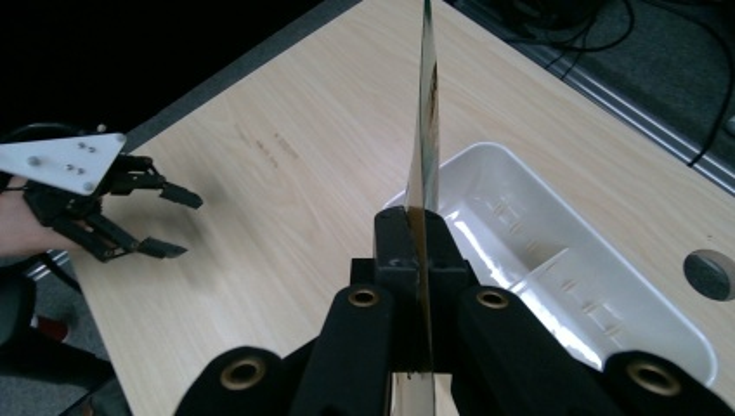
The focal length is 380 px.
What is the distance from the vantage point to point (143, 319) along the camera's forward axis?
410 millimetres

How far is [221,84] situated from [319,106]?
3.241 feet

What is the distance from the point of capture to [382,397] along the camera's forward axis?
0.049m

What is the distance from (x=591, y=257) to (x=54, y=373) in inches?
27.16

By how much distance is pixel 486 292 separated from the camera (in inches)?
2.81

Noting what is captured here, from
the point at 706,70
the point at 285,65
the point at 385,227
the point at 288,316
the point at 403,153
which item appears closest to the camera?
the point at 385,227

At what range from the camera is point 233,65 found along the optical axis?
1.326 m

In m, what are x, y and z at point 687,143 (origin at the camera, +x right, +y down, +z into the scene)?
(0.951, -0.192, 1.110)

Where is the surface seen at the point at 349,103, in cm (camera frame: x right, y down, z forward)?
(-2.3, -13.7, 49.4)

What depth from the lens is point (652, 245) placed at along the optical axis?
0.372 meters

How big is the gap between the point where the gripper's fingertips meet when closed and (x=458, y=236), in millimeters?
302

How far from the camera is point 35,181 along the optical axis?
0.311 meters

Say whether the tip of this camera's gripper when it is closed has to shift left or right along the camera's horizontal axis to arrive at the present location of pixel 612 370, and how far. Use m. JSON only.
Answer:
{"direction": "right", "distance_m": 0.027}

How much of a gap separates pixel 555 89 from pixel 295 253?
37.1cm

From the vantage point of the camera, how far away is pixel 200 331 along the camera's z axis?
39.6 centimetres

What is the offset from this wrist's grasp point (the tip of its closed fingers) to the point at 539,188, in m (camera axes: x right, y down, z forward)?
(0.137, -0.023, 0.205)

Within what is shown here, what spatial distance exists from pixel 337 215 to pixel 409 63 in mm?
237

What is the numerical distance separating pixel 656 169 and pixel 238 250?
1.536 feet

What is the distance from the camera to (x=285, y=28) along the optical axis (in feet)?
4.531

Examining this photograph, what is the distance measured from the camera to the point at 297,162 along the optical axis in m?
0.466

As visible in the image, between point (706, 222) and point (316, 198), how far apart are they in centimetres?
40.6

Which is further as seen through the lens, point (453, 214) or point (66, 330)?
point (66, 330)

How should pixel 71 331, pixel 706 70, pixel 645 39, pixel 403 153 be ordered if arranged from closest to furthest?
pixel 403 153, pixel 71 331, pixel 706 70, pixel 645 39

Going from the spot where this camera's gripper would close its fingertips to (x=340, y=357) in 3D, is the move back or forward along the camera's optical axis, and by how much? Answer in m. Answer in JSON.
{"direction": "back", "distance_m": 0.056}

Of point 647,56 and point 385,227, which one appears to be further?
point 647,56

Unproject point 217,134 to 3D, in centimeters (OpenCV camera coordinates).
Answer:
(-19.9, -9.8, 50.1)

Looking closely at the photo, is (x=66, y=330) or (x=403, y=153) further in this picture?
(x=66, y=330)
